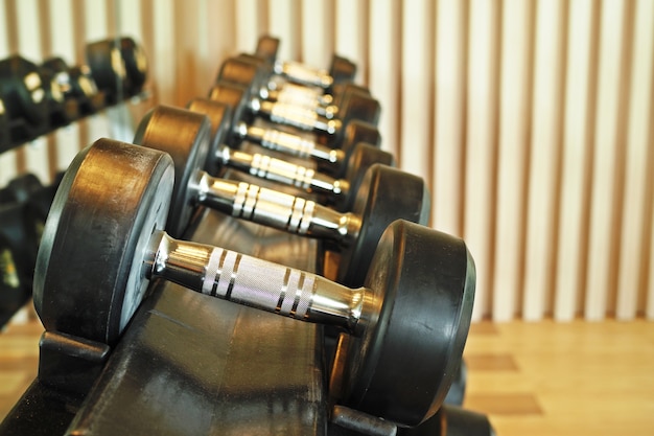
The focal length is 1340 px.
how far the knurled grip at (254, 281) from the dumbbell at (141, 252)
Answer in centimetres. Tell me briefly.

8 centimetres

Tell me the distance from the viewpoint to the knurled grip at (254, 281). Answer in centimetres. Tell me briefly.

The knurled grip at (254, 281) sits about 88 centimetres away.

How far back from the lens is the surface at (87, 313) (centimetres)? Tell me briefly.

It's roughly 82 centimetres from the lens.

